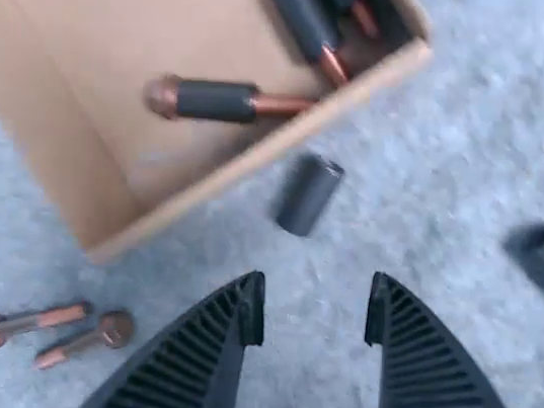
Query: Say the depth of the point at [183, 343]. (in cm) Roughly is fine.
Result: approx. 10 centimetres
Query: How far is the point at [468, 25] from the point at [277, 350] in cm? Roughly is fine.
Result: approx. 17 centimetres
Query: Guess how far the point at [211, 335] is from the lens. (in cm) Roughly is fine.
Result: approx. 10 centimetres
